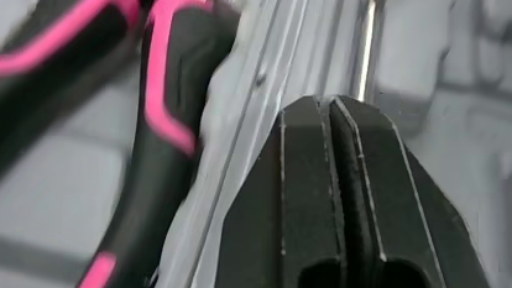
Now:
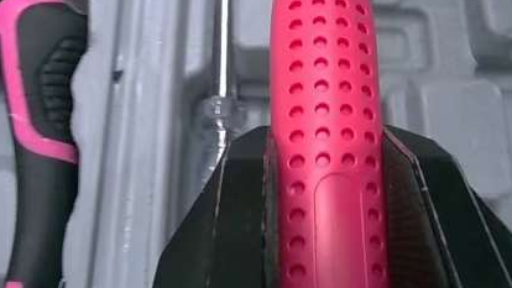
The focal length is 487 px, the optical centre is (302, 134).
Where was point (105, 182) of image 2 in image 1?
[228, 177]
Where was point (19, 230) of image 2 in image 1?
[123, 204]
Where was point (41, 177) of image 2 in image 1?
[159, 156]
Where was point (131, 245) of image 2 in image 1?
hidden
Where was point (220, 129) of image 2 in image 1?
hidden
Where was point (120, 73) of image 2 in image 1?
[261, 81]
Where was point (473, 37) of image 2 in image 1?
out of view
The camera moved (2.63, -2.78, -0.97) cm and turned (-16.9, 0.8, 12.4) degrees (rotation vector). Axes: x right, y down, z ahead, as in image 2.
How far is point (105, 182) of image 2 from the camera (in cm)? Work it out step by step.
Same point in image 1: (228, 177)
Lens distortion: small
With the camera's turn undone = (228, 177) rotated by (16.9, -0.8, -12.4) degrees = (215, 49)
Shift in y = 49 - 182 = -133 px
Pixels from centre = 49 - 134 = -85 px
Depth = (focal length * move down - pixels from centre * move ahead) / shift = (487 * (-2.78) - (-85) * (-0.97)) / (-133) = (-1353.86 - 82.45) / (-133) = -1436.31 / (-133) = 10.8 cm
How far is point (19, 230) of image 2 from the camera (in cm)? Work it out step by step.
Same point in image 1: (123, 204)
Lens distortion: small
With the camera's turn undone = (123, 204) rotated by (16.9, -0.8, -12.4) degrees = (121, 98)
Shift in y = 98 - 230 = -132 px
Pixels from centre = 98 - 134 = -36 px
Depth = (focal length * move down - pixels from centre * move ahead) / shift = (487 * (-2.78) - (-36) * (-0.97)) / (-132) = (-1353.86 - 34.92) / (-132) = -1388.78 / (-132) = 10.5 cm
